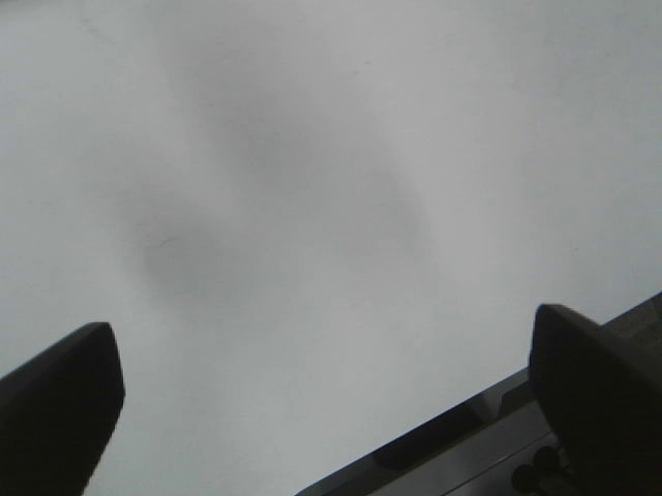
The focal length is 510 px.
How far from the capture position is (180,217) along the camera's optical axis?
280mm

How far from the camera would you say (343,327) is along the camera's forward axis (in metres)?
0.301

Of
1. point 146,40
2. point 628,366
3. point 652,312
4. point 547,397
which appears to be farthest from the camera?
point 652,312

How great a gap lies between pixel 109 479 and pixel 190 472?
43 millimetres

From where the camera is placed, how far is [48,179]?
266mm

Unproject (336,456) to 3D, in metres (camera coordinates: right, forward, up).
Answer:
(0.004, 0.303, -0.136)

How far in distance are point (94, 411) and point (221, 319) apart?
17.9 cm

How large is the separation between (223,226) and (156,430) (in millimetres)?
117

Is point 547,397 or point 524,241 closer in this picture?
point 547,397

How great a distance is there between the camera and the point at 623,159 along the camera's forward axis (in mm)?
337

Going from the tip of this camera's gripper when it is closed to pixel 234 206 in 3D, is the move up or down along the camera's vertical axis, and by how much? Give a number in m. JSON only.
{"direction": "up", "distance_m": 0.043}

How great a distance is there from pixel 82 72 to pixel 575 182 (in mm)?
298

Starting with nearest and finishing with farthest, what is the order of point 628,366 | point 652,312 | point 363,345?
point 628,366 < point 363,345 < point 652,312

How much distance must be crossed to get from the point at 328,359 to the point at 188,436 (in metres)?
0.088

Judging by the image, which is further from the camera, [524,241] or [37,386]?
[524,241]

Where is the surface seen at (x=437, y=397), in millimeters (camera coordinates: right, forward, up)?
(66, 315, -106)

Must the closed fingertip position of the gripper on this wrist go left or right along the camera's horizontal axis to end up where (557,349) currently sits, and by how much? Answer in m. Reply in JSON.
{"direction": "right", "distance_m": 0.049}

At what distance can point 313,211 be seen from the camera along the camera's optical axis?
11.59 inches

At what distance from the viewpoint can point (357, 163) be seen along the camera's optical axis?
299 millimetres

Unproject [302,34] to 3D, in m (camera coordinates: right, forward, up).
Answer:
(-0.015, 0.290, 0.108)

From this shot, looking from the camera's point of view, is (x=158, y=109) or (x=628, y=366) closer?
(x=628, y=366)

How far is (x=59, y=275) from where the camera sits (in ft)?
0.884

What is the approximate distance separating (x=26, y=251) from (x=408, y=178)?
0.211 m

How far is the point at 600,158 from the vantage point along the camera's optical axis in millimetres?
334

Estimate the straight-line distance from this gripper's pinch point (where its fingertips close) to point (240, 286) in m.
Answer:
0.175

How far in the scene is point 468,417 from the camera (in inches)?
12.69

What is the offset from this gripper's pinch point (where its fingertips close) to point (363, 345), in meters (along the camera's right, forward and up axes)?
(0.021, 0.183, -0.040)
